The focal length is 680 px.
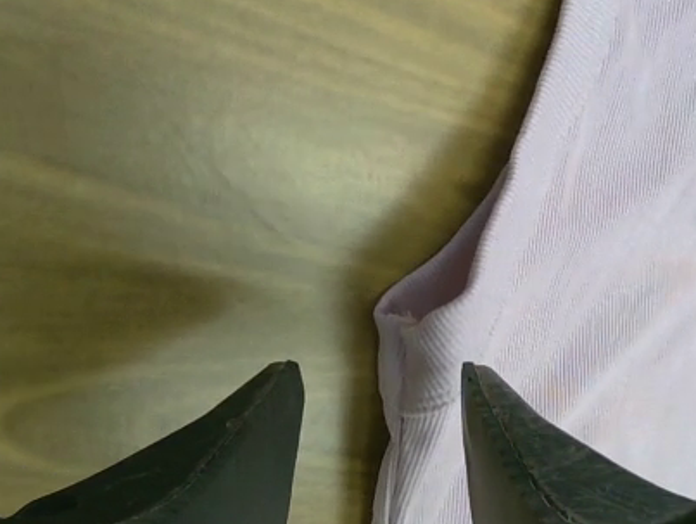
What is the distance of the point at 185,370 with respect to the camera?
0.168m

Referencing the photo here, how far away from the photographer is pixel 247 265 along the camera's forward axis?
16.9 cm

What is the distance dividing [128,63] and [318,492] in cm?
12.4

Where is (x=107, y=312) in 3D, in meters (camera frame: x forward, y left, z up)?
(0.156, 0.054, -0.011)

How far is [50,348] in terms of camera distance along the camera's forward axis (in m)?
0.152

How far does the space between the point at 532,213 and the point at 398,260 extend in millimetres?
46

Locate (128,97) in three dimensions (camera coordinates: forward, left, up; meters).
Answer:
(0.149, 0.046, 0.034)

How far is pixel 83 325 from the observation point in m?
0.154

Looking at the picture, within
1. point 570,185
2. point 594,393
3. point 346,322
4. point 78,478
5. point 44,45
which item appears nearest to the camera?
point 44,45

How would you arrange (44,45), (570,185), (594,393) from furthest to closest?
1. (594,393)
2. (570,185)
3. (44,45)

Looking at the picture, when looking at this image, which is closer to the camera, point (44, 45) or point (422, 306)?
point (44, 45)

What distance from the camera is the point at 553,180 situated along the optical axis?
20.8 centimetres

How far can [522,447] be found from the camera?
9.0 cm

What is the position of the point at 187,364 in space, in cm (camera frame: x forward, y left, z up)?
(16.8, 3.9, -2.5)

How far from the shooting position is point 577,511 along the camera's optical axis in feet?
0.212

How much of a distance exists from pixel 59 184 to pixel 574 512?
0.404 ft

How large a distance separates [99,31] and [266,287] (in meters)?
0.068

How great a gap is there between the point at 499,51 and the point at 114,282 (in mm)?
120

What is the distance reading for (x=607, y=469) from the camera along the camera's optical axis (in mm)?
82

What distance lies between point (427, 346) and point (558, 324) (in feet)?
0.222

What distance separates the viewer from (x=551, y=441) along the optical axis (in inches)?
3.63

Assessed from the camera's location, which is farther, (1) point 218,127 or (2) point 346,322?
(2) point 346,322

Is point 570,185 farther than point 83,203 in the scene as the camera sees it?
Yes
